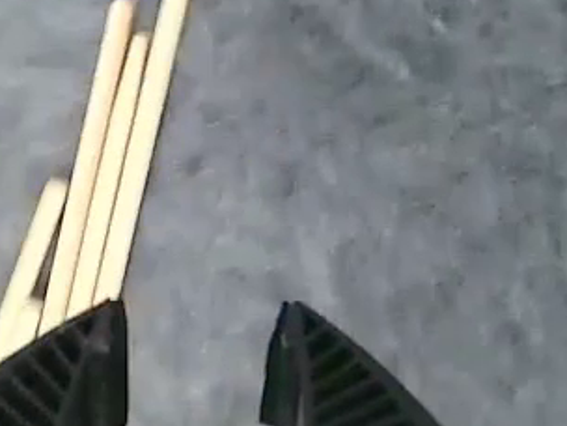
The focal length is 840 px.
[INFO] the surface at (228, 342) → the loose chopsticks at (135, 120) length (cm): 5
[INFO] the surface at (19, 314) to the surface at (226, 236) dist (cm): 5
[INFO] the surface at (178, 148) depth estimate (cm): 19
[INFO] distance camera to the loose chopsticks at (135, 120) (cm): 18
[INFO] direct distance the surface at (566, 213)–the surface at (178, 148) (cm): 8
